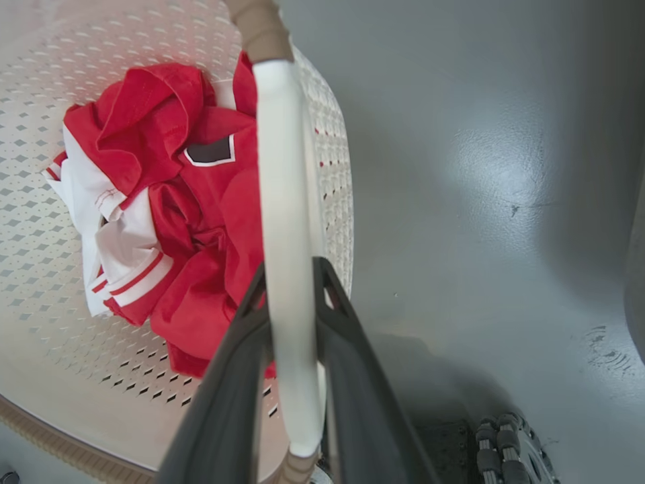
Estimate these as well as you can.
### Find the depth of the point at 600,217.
30.9 centimeters

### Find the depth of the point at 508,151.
32.2 centimeters

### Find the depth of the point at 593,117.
29.9 centimeters

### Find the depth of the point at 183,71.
19.9 centimeters

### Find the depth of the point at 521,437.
32.5 centimeters

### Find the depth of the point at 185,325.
19.7 centimeters

